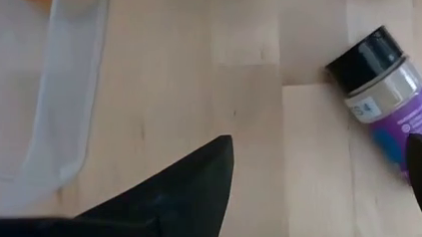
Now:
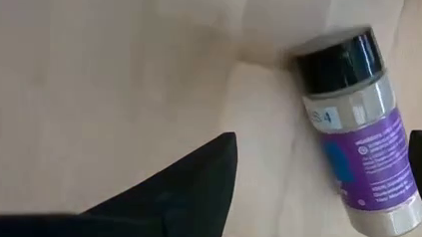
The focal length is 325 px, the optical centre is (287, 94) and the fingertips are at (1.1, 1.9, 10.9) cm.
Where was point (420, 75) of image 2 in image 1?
out of view
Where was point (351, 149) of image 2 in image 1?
[395, 130]
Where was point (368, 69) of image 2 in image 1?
[389, 58]
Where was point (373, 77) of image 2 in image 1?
[396, 63]
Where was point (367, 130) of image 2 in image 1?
[404, 109]
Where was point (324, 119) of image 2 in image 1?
[365, 111]
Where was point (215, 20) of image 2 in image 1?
[260, 58]
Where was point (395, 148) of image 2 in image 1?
out of view
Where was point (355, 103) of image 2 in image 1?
[386, 88]
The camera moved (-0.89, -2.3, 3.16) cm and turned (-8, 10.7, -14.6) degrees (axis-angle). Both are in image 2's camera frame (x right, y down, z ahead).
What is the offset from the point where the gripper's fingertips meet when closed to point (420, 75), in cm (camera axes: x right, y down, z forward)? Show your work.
Match in image 1: out of view, so can't triangulate
Estimated depth ≈ 20.9 cm
Right of the camera = (x − centre x) × depth / focal length = (420 − 287) × 20.9 / 325 = 8.6 cm
Down from the camera = (y − centre y) × depth / focal length = (75 − 94) × 20.9 / 325 = -1.2 cm
From the fingertips = (right, down, depth) − fingertips = (8.6, -1.2, 20.9) − (1.1, 1.9, 10.9) = (7.5, -3.1, 10.0) cm
Between the fingers? no
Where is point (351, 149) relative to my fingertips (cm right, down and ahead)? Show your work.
Match in image 1: (395, 130)
Lens distortion: small
With the camera's turn undone = (395, 130) rotated by (8, -10.7, 14.6) degrees = (324, 102)
Parallax in y = 102 − 149 = -47 px
Pixels from centre = 102 − 94 = 8 px
Depth = (focal length × move down − pixels from centre × move ahead) / parallax = (325 × (-2.3) − 8 × 3.16) / (-47) = (-747.5 − 25.28) / (-47) = -772.78 / (-47) = 16.4 cm
Right of the camera = (x − centre x) × depth / focal length = (351 − 287) × 16.4 / 325 = 3.2 cm
Down from the camera = (y − centre y) × depth / focal length = (149 − 94) × 16.4 / 325 = 2.8 cm
From the fingertips = (right, down, depth) − fingertips = (3.2, 2.8, 16.4) − (1.1, 1.9, 10.9) = (2.1, 0.9, 5.5) cm
Between the fingers? no
